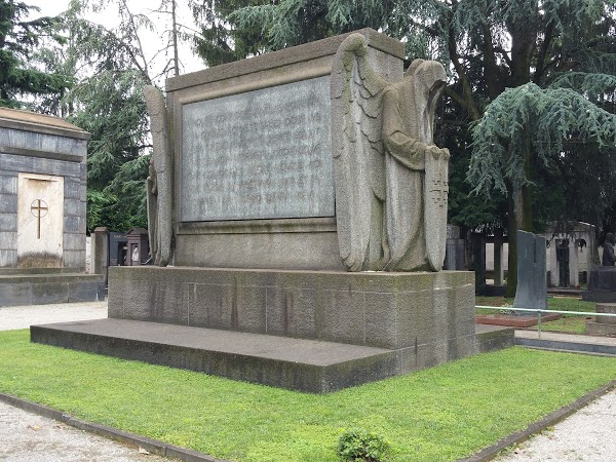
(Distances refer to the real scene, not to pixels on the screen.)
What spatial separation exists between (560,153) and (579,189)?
2750 millimetres

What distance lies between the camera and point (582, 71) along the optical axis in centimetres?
1860

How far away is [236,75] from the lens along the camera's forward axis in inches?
397

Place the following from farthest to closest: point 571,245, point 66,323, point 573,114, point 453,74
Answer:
1. point 571,245
2. point 453,74
3. point 573,114
4. point 66,323

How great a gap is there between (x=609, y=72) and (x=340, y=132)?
13.2 m

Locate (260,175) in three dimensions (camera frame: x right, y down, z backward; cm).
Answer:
(-69, -81, -961)

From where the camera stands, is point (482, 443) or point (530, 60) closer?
point (482, 443)

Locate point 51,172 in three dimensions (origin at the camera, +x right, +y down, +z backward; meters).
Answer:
(-7.80, -1.77, -20.46)

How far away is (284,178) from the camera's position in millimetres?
9278

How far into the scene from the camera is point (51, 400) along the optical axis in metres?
6.51

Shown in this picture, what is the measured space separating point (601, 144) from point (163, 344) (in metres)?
12.2

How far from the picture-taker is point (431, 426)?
5.38m

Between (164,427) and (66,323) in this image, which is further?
(66,323)

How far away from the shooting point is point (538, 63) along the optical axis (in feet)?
67.5

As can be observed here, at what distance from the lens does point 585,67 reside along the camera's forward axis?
18.5m

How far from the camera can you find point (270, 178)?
946 centimetres

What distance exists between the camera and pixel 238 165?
9947 millimetres

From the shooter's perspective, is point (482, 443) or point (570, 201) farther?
point (570, 201)

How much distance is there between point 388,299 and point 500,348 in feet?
10.2

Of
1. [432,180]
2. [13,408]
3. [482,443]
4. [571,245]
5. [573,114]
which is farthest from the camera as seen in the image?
[571,245]

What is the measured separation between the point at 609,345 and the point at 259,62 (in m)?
6.94

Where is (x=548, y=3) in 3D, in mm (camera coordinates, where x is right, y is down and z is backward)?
(6306, -5957, -17221)

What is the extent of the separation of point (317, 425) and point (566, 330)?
9825mm
